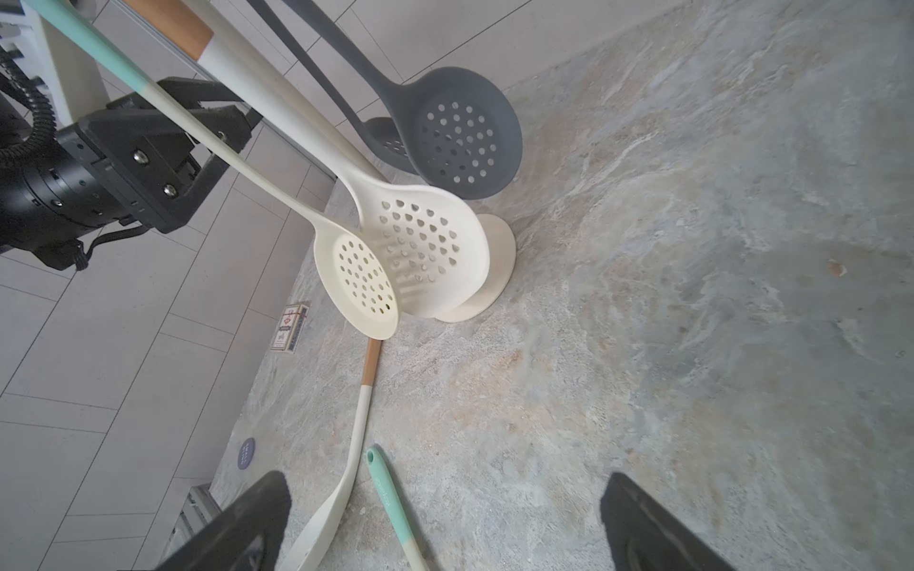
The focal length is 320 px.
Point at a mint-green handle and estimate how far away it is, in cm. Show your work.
Position in the image: (382, 480)
Edges: (369, 447), (405, 541)
Apparent size = sqrt((405 - 369)**2 + (541 - 447)**2) = 101 px
Real size ~ 10.5 cm
Depth = focal length * real size / apparent size = 320 * 10.5 / 101 = 33.3 cm
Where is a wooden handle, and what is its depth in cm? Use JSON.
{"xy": [173, 18], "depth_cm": 15.6}
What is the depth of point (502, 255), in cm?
36.9
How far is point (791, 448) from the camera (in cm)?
19.0
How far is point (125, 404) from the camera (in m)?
0.588
